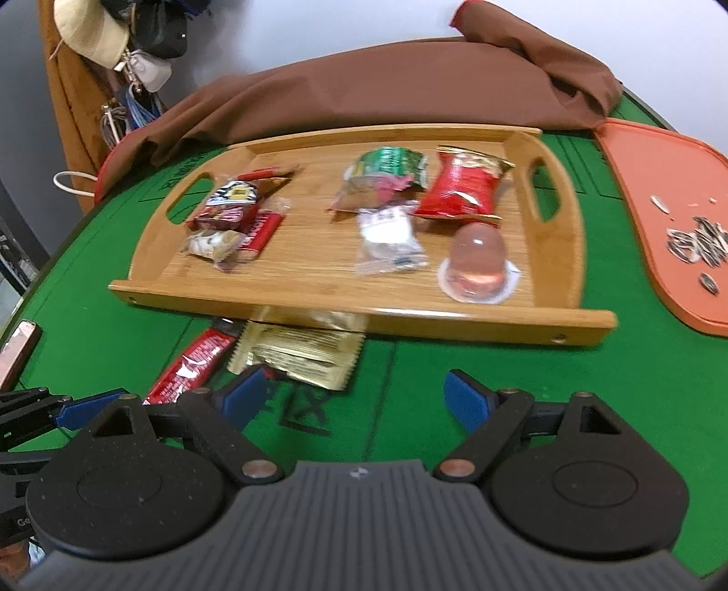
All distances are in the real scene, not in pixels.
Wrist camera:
Let me check the distance from the spot at pixel <204, 328> to the spot at pixel <398, 30>. No need to be exact.
34 inches.

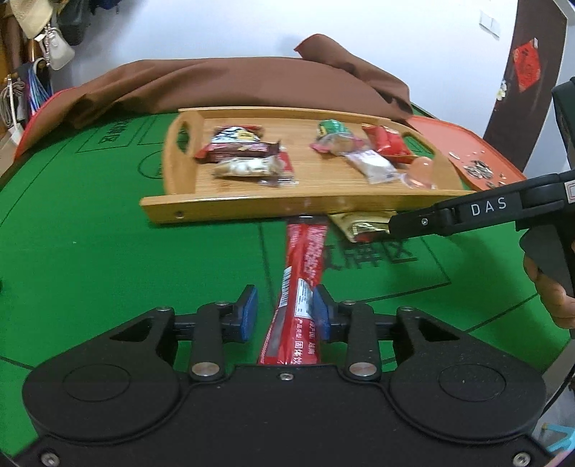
Let me check the distance from the spot at pixel <128, 224> to the spot at pixel <244, 188>. No need to be exact.
4 inches.

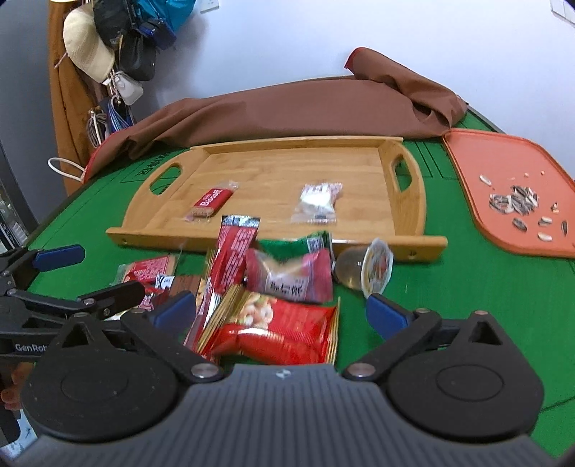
Let me check the distance from the spot at pixel <453, 291> to the spot at pixel <225, 332>. No need to be exact.
7 inches.

